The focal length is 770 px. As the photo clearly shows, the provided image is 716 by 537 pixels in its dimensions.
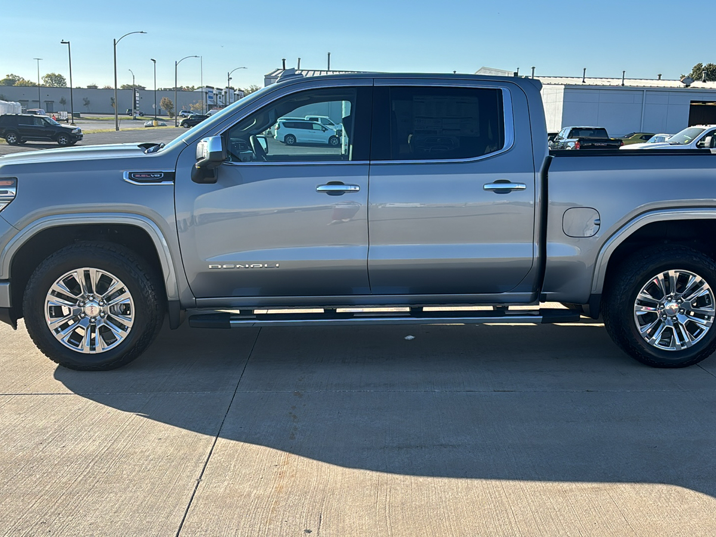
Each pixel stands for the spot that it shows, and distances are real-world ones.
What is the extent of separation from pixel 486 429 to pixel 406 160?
1961 mm

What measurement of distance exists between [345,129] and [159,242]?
4.92 feet

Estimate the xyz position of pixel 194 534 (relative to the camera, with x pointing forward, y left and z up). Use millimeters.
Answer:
(3425, 712, -1160)

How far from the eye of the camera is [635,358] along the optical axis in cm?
558

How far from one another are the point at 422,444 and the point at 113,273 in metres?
2.49

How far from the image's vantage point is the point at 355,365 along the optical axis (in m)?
5.73

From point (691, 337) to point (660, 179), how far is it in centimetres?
119

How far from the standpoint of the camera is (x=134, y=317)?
17.9 ft

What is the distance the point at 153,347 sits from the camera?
248 inches

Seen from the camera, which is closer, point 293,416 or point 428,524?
point 428,524

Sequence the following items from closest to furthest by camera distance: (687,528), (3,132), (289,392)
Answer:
(687,528) < (289,392) < (3,132)

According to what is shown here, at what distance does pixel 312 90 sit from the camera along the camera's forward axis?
5.47 m

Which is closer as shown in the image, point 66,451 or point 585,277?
point 66,451

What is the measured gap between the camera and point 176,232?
535 cm

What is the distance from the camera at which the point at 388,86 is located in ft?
18.1

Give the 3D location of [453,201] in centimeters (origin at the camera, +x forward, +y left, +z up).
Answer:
(530, -66, 46)

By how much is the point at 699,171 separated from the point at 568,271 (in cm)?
115

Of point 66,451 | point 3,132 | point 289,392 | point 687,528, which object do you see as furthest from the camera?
point 3,132

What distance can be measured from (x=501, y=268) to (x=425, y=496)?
2.14m

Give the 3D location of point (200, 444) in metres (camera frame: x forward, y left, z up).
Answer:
(4.36, 0.87, -0.98)

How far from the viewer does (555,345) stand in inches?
245

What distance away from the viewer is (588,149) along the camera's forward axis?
18.6 ft

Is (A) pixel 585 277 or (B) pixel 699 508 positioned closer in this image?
(B) pixel 699 508
